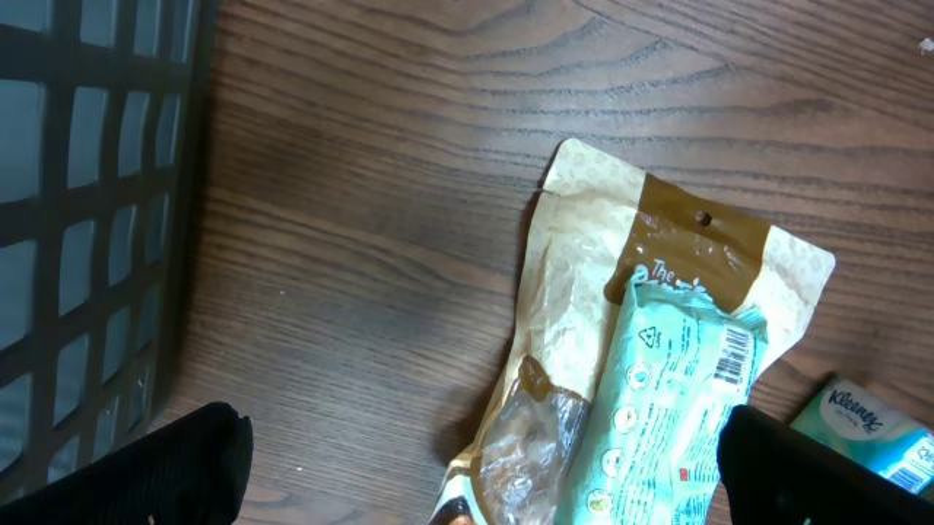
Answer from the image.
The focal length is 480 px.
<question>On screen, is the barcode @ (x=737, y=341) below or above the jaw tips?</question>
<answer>above</answer>
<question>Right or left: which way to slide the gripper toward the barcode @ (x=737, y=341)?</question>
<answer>right</answer>
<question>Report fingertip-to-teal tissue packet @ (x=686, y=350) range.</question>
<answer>14.5 cm</answer>
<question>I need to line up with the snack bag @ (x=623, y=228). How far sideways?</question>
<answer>7.0 cm right</answer>
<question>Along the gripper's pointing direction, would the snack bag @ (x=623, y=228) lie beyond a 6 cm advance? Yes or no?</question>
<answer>yes</answer>
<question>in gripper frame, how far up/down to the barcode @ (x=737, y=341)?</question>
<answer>5.4 cm down</answer>
